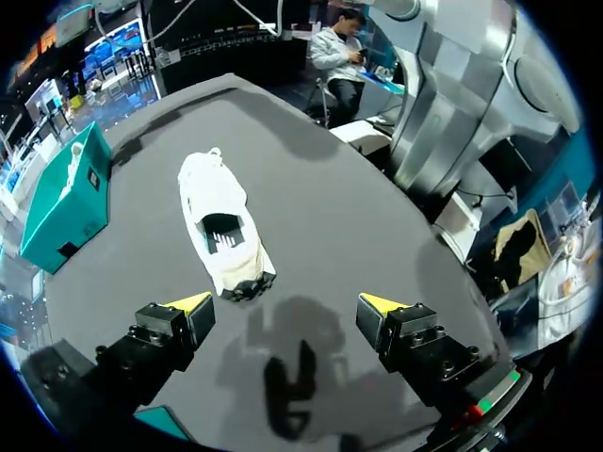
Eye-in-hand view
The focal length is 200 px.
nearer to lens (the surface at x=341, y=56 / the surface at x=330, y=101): the surface at x=341, y=56
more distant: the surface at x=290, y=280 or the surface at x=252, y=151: the surface at x=252, y=151
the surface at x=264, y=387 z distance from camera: 20.8 cm
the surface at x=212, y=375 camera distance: 20.9 cm
